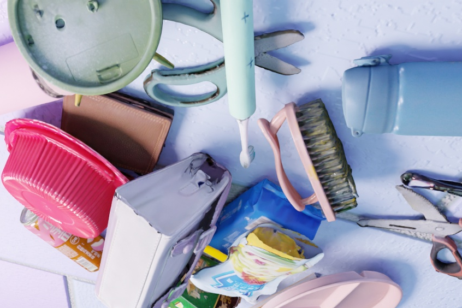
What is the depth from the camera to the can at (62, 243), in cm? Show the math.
Opposite edges: (20, 220), (102, 250)
True size parallel to the image plane ~ 13.5 cm
Size in pixels = sqrt((102 - 20)**2 + (250 - 220)**2) = 87 px
Focal length ~ 500 px
Depth = focal length * true size / size in pixels = 500 * 13.5 / 87 = 77.6 cm
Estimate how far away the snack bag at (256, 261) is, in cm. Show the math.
Opposite edges: (190, 280), (323, 253)
True size parallel to the image plane ~ 17.5 cm
Size in pixels = sqrt((323 - 190)**2 + (280 - 253)**2) = 136 px
Depth = focal length * true size / size in pixels = 500 * 17.5 / 136 = 64.3 cm
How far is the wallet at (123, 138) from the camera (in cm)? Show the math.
Opposite edges: (62, 110), (164, 144)
True size parallel to the image plane ~ 12.3 cm
Size in pixels = sqrt((164 - 62)**2 + (144 - 110)**2) = 108 px
Depth = focal length * true size / size in pixels = 500 * 12.3 / 108 = 56.9 cm
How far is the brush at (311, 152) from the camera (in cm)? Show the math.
Opposite edges: (290, 102), (332, 221)
True size parallel to the image plane ~ 13.1 cm
Size in pixels = sqrt((332 - 290)**2 + (221 - 102)**2) = 126 px
Depth = focal length * true size / size in pixels = 500 * 13.1 / 126 = 52.0 cm
